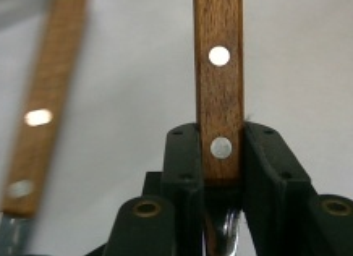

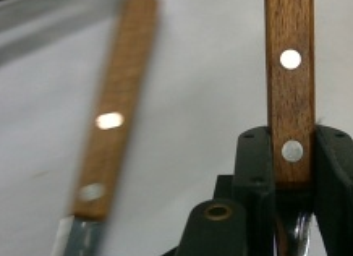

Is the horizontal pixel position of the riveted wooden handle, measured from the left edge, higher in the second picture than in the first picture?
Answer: Yes.
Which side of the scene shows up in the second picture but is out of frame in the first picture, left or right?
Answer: Left.
